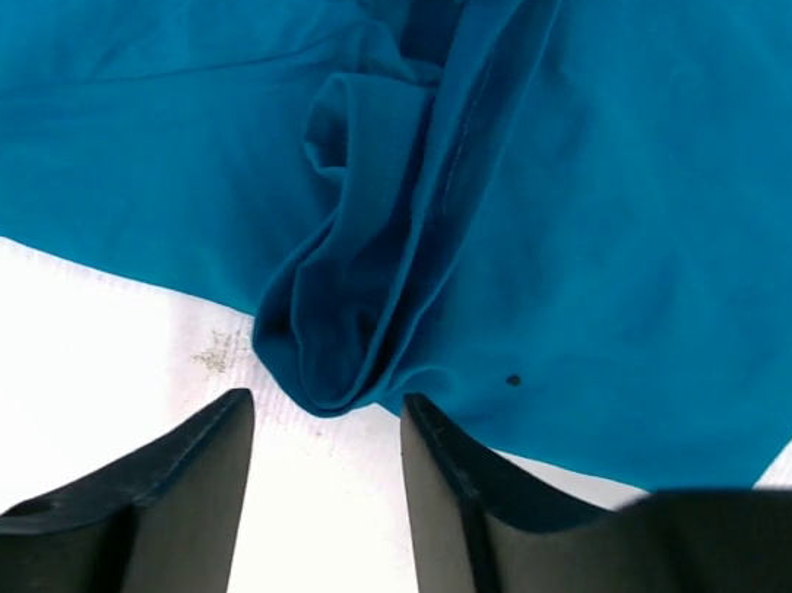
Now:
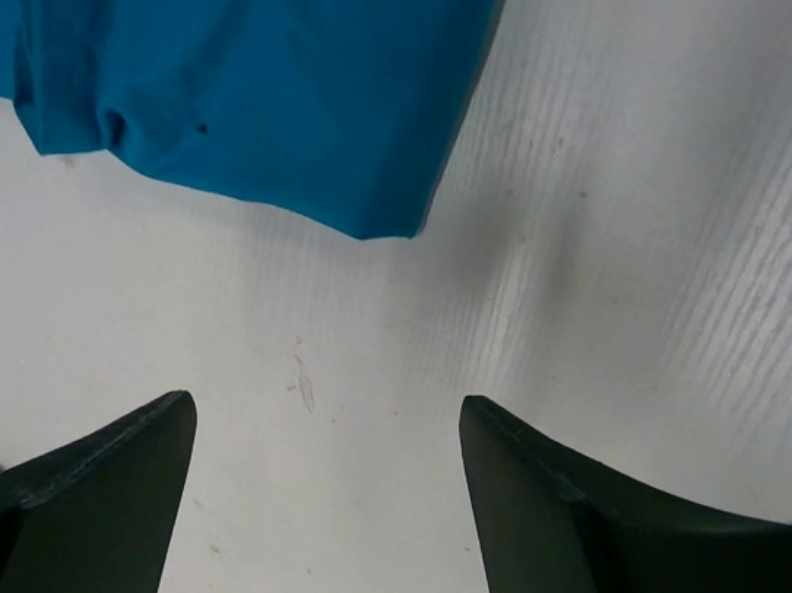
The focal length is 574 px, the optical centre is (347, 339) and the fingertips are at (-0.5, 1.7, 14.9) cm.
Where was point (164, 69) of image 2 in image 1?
[502, 321]
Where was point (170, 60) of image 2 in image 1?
[510, 311]
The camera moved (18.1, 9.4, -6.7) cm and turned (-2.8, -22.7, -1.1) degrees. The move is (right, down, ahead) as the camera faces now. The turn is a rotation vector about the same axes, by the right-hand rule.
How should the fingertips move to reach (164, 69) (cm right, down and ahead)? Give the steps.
Match in image 1: (502, 321)
Lens distortion: small
With the camera's turn undone = (502, 321) rotated by (2.8, 22.7, 1.1) degrees = (794, 291)
Shift in x = 794 - 164 = 630 px
Pixels from centre = 794 - 347 = 447 px
Depth = (focal length × move right - pixels from centre × move ahead) / shift = (574 × 18.1 - 447 × (-6.7)) / 630 = (10389.4 - (-2994.9)) / 630 = 13384.3 / 630 = 21.2 cm
Right of the camera ≈ -6.9 cm
Down from the camera ≈ -10.2 cm
From the fingertips = (right, down, depth) - fingertips = (-6.9, -10.2, 21.2) - (-0.5, 1.7, 14.9) = (-6.4, -11.9, 6.3) cm
Between the fingers? no
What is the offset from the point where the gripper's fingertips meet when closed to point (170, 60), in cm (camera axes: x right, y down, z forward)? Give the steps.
Match in image 1: (510, 311)
Lens distortion: small
With the camera's turn undone = (510, 311) rotated by (2.8, 22.7, 1.1) degrees = (807, 279)
Shift in x = 807 - 170 = 637 px
Pixels from centre = 807 - 347 = 460 px
Depth = (focal length × move right - pixels from centre × move ahead) / shift = (574 × 18.1 - 460 × (-6.7)) / 637 = (10389.4 - (-3082)) / 637 = 13471.4 / 637 = 21.1 cm
Right of the camera = (x - centre x) × depth / focal length = (170 - 347) × 21.1 / 574 = -6.5 cm
Down from the camera = (y - centre y) × depth / focal length = (60 - 339) × 21.1 / 574 = -10.3 cm
From the fingertips = (right, down, depth) - fingertips = (-6.5, -10.3, 21.1) - (-0.5, 1.7, 14.9) = (-6.0, -12.0, 6.2) cm
Between the fingers? no
